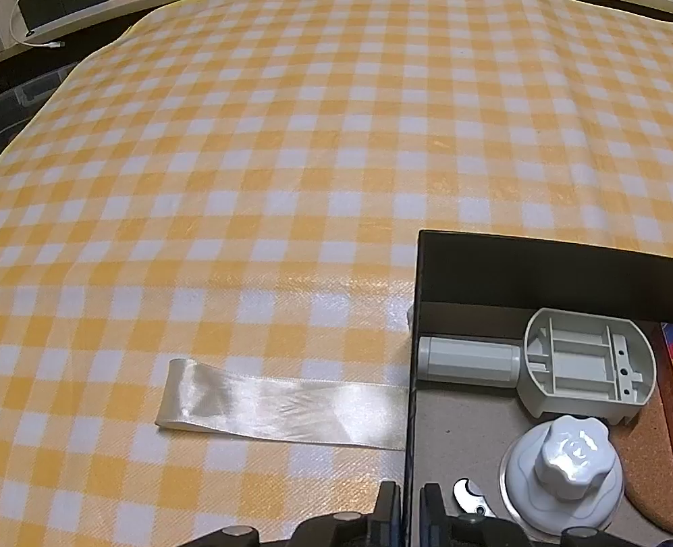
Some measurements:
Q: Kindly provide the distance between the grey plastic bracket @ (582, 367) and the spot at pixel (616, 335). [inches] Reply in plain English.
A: Somewhere around 1.0 inches.
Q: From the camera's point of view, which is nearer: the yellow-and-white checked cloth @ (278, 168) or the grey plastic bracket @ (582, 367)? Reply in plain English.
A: That would be the grey plastic bracket.
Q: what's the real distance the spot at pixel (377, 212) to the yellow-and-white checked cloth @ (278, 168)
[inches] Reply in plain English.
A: Roughly 3.0 inches in a straight line.
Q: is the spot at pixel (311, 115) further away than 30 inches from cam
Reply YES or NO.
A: NO
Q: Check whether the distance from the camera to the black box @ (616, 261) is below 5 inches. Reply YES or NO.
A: NO
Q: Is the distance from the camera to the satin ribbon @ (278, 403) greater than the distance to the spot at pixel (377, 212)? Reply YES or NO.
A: NO
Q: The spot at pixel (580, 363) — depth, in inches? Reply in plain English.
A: Its depth is about 8.1 inches.
